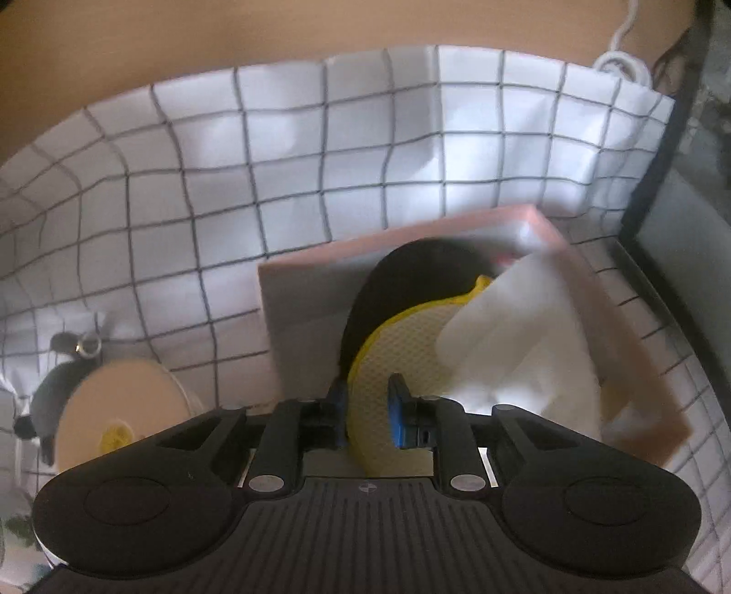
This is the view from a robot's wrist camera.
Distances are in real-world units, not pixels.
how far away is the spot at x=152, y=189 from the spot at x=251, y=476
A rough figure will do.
around 0.20 m

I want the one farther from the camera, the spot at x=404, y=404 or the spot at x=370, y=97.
the spot at x=370, y=97

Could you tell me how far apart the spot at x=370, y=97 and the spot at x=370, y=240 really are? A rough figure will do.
around 0.09 m

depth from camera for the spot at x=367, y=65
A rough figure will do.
around 0.16 m

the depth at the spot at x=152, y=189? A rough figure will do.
around 0.19 m

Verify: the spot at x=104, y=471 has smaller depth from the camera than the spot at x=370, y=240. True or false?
true

